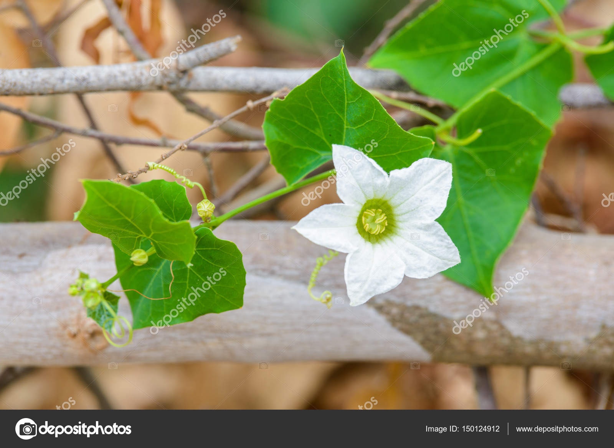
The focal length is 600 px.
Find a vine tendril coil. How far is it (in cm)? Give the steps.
Position in the image: (177, 177)
Edge pixels: (147, 162), (206, 194)
Apparent size = sqrt((206 - 147)^2 + (194 - 162)^2) = 67 px
Physical size: about 1.9 cm
Depth = focal length * physical size / apparent size = 600 * 1.9 / 67 = 17.0 cm
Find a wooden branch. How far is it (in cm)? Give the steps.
Position in the image: (202, 132)
Edge pixels: (114, 180), (286, 88)
Apparent size = sqrt((286 - 114)^2 + (180 - 88)^2) = 195 px
Physical size: about 6.3 cm
Depth = focal length * physical size / apparent size = 600 * 6.3 / 195 = 19.4 cm
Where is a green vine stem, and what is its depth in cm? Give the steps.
Position in the image: (265, 199)
Edge pixels: (195, 229), (334, 170)
Apparent size = sqrt((334 - 195)^2 + (229 - 170)^2) = 151 px
Physical size: about 4.3 cm
Depth = focal length * physical size / apparent size = 600 * 4.3 / 151 = 17.1 cm
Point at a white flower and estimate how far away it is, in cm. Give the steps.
Position in the image: (384, 222)
Edge pixels: (303, 236), (444, 207)
Apparent size = sqrt((444 - 303)^2 + (236 - 207)^2) = 144 px
Physical size: about 3.9 cm
Depth = focal length * physical size / apparent size = 600 * 3.9 / 144 = 16.2 cm
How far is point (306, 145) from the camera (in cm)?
18.9
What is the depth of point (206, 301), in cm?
18.5
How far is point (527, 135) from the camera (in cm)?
21.6
